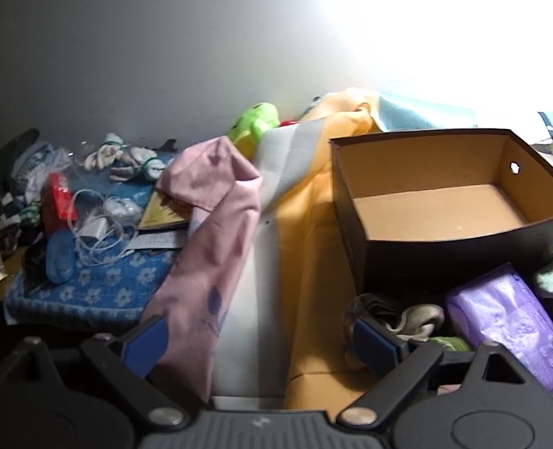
**Question:** Measure how far the empty dark cardboard box @ [470, 251] and pixel [465, 84] are from each other. Answer in inches.
**Answer:** 20.2

**Question:** Is the blue flowered towel @ [99, 287] nearer than 40 inches to the camera or not? (yes/no)
**Answer:** yes

**Question:** depth from camera for the empty dark cardboard box @ [470, 251]
Answer in inches.
**Answer:** 11.2

**Question:** Compute the depth of the purple pack @ [514, 322] in camera coordinates. Answer in inches.
**Answer:** 9.6

**Question:** Please tell me the depth of the pink cloth @ [209, 234] as seen from the camera. Answer in inches.
**Answer:** 16.5

**Question:** Straight-line distance, the pink cloth @ [209, 234] to the blue flowered towel @ [99, 287], in inches?
**Answer:** 9.0

**Question:** Work out how far pixel [286, 1] is from the camera's viewpoint. Answer in inches.
**Answer:** 21.4

